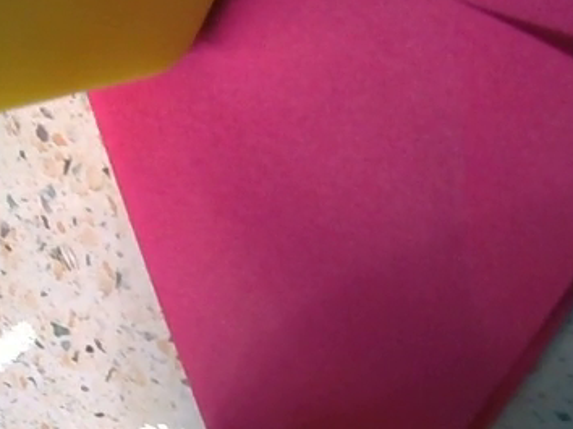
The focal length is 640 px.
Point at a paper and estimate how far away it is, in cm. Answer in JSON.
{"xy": [373, 182], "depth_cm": 7.0}
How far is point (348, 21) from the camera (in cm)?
6.7
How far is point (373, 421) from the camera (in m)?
0.079
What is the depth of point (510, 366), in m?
0.068
